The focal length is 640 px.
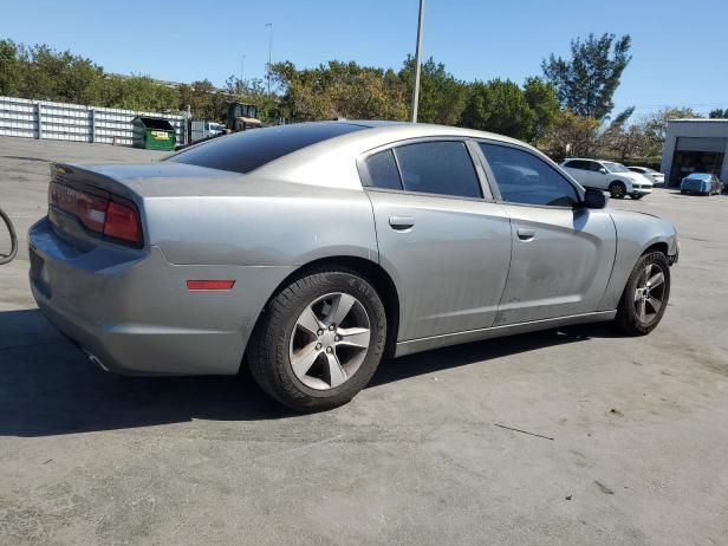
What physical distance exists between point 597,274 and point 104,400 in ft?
11.2

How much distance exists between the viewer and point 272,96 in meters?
58.3

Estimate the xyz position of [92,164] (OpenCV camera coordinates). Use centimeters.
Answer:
(-148, -59, 346)

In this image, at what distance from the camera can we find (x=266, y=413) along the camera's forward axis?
10.9 ft

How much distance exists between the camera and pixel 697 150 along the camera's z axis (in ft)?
165

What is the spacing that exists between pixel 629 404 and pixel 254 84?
214 ft

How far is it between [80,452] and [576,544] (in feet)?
6.89

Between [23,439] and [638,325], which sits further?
[638,325]

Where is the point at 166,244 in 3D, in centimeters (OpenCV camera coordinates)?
(-86, -13, 277)

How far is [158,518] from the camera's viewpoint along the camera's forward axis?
2384 millimetres

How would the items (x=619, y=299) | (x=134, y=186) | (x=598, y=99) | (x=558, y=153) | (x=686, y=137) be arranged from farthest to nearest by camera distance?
(x=598, y=99) → (x=558, y=153) → (x=686, y=137) → (x=619, y=299) → (x=134, y=186)

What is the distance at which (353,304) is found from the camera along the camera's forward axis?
11.0ft

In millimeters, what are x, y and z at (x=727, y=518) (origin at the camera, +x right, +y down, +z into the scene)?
(1529, 1031, 2705)

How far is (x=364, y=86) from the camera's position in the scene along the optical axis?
136 feet

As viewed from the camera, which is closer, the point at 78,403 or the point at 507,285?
the point at 78,403

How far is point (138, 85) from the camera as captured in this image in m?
53.1

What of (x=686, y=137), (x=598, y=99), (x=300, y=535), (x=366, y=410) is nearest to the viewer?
(x=300, y=535)

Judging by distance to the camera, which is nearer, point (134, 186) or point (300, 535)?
point (300, 535)

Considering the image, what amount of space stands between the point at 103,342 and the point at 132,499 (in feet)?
2.31

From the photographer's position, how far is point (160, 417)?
3208 mm

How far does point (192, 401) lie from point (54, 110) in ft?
125

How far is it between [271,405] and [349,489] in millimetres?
882

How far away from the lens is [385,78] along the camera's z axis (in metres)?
48.7
